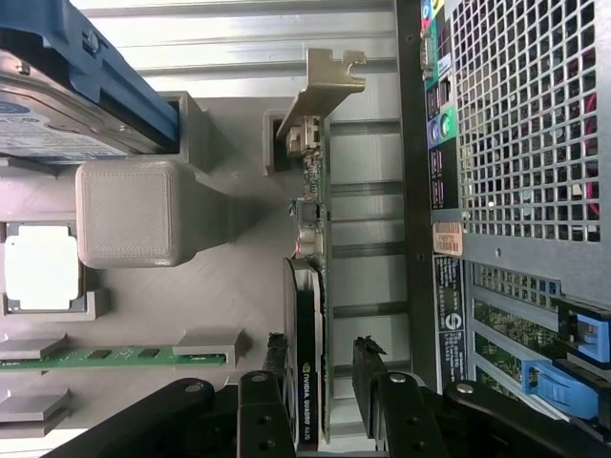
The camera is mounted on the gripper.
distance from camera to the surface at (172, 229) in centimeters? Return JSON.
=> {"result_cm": 9.8}
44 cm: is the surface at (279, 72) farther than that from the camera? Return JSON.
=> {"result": false}
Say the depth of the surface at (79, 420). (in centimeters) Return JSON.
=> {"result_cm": 23.6}
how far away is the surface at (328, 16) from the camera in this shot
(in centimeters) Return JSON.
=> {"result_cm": 24.0}
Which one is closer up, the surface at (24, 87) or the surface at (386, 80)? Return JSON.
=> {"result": "surface at (24, 87)"}
